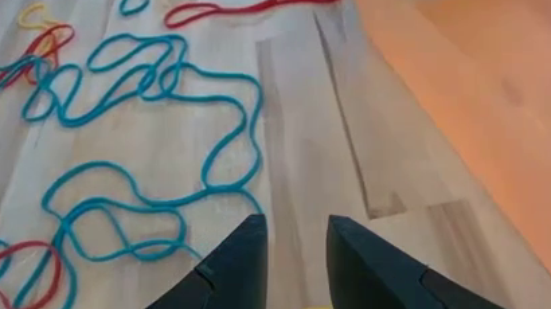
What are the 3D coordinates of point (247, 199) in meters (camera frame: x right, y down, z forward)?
(-0.014, 0.023, 0.224)

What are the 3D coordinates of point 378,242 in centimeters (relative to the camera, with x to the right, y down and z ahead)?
(2.1, 1.8, 8.9)

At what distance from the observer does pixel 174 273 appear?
20.9 cm

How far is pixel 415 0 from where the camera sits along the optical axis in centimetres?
28.2

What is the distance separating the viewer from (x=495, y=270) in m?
0.17

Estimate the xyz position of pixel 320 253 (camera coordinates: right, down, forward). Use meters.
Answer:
(0.020, 0.044, 0.195)

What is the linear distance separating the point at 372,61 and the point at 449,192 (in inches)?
3.89

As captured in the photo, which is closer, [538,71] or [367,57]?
[538,71]

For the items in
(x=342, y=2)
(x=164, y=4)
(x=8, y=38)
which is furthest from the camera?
(x=8, y=38)

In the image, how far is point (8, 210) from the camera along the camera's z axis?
0.882 ft

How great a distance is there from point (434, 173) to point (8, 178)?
0.874 feet

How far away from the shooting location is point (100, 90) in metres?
0.32

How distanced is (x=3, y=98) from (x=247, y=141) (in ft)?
0.77

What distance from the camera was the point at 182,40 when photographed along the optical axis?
0.33 meters

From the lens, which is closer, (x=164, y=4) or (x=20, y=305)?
(x=20, y=305)

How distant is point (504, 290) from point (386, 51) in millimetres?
150

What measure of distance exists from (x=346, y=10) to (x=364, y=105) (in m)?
0.09

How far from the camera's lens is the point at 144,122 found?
28.5 centimetres

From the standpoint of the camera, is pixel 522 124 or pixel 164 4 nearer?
pixel 522 124

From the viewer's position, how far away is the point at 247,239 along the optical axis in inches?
3.49

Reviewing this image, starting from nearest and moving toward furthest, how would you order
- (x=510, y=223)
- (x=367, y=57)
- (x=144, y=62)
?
(x=510, y=223) → (x=367, y=57) → (x=144, y=62)

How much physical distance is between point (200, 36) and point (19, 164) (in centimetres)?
15.6

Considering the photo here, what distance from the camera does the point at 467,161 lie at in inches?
8.02
